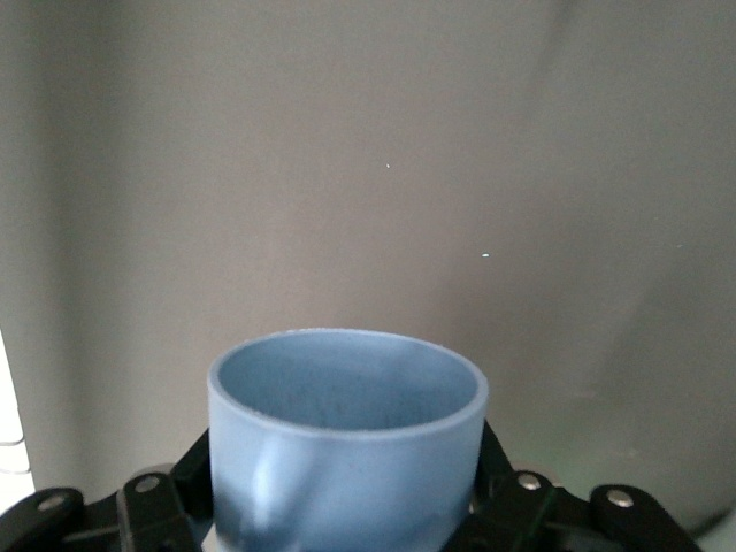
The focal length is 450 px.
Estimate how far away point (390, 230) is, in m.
0.532
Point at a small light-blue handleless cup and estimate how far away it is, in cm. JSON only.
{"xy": [380, 460], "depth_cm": 9.2}
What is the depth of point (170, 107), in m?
0.482
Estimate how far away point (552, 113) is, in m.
0.452
